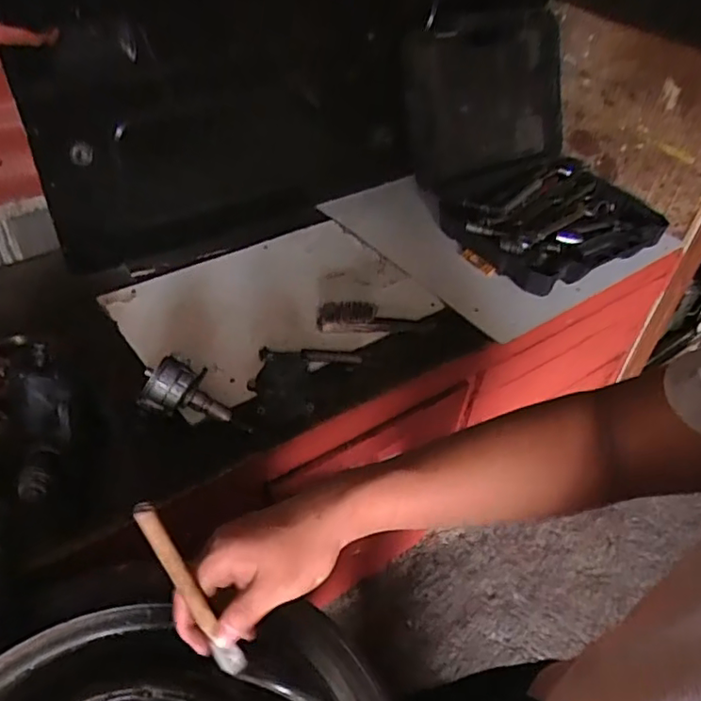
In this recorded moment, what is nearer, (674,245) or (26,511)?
(26,511)

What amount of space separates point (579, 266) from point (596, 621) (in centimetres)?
83.9

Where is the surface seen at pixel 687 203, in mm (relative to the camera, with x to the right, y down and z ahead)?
(714, -308, 1258)

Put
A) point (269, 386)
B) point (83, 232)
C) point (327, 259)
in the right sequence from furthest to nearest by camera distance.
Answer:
point (327, 259), point (83, 232), point (269, 386)

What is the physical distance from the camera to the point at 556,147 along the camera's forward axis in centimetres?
146.4

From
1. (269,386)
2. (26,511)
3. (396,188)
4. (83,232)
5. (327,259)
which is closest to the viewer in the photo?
(26,511)

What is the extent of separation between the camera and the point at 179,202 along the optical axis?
45.88 inches

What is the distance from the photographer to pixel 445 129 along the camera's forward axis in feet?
4.584

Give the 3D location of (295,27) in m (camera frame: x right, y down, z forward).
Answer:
(-0.092, -0.542, 1.031)

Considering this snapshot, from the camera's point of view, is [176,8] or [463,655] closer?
[176,8]

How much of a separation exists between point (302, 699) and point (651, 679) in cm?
24.9

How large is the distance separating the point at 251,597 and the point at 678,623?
24.9cm

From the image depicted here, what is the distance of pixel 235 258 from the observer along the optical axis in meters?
1.149

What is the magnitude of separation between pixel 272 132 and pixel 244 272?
1.263 feet

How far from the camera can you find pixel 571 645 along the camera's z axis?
1345 millimetres

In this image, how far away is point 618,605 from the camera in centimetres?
137.4

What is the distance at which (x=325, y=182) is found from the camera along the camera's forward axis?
1.528 meters

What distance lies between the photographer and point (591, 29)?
51.79 inches

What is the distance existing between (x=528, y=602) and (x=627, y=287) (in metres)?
0.767

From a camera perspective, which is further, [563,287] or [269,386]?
[563,287]

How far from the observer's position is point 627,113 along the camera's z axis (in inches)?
52.38

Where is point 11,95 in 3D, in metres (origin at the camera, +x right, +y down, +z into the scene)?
(-0.491, -0.368, 0.888)

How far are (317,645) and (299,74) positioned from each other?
99.0 centimetres
